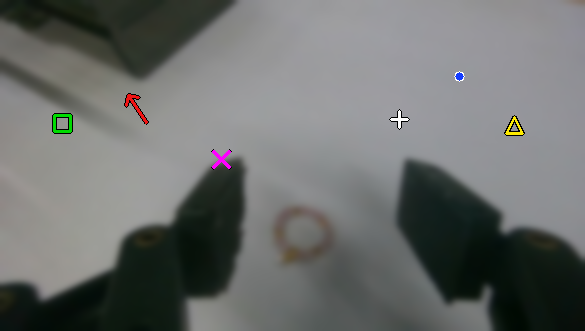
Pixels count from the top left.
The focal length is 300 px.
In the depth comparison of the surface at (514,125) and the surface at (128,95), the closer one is the surface at (514,125).
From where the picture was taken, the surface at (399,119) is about 17.6 centimetres away.
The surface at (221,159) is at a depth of 16.8 centimetres.
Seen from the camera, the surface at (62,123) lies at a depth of 19.2 centimetres.
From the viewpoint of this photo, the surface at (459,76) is 19.2 centimetres away.
